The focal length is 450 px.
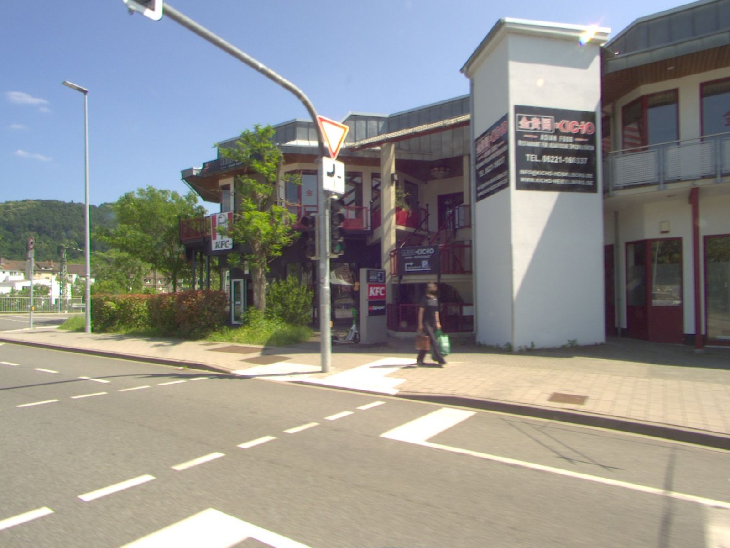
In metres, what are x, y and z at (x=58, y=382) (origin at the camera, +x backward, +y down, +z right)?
(-8.29, 1.86, -5.47)

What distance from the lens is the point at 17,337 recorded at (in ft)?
53.0

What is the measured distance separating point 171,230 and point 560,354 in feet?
73.2

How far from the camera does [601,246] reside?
11.0 m

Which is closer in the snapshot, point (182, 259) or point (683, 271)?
point (683, 271)

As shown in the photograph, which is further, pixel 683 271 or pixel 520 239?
pixel 683 271

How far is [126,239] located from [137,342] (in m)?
11.9

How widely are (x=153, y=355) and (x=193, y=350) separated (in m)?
1.02

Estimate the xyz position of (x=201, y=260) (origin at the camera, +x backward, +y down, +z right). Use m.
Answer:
(-25.86, -0.70, -9.18)

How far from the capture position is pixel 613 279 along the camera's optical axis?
1370 centimetres

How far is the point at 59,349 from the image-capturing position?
45.1 feet

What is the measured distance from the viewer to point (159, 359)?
35.9ft

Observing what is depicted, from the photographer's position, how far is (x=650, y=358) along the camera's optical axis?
9.63 m

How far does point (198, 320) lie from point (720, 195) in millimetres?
15241

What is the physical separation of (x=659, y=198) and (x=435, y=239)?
7.59 meters

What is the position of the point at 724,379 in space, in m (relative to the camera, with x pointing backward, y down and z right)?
(-7.27, 1.73, 6.11)

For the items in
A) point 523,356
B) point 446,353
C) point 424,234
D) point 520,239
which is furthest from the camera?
point 424,234

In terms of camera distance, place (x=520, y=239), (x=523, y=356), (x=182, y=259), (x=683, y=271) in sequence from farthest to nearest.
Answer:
(x=182, y=259) > (x=683, y=271) > (x=520, y=239) > (x=523, y=356)

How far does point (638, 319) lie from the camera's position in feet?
41.5

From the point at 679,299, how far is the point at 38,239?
25.9m

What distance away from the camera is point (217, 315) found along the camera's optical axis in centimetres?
1465

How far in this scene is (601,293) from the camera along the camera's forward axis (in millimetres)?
11026
